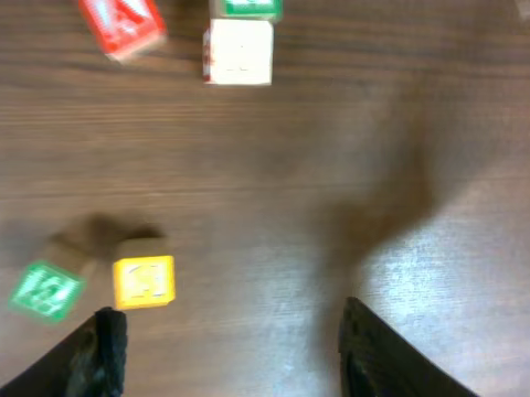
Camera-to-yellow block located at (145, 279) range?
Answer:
206 mm, roughly.
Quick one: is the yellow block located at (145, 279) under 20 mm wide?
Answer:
no
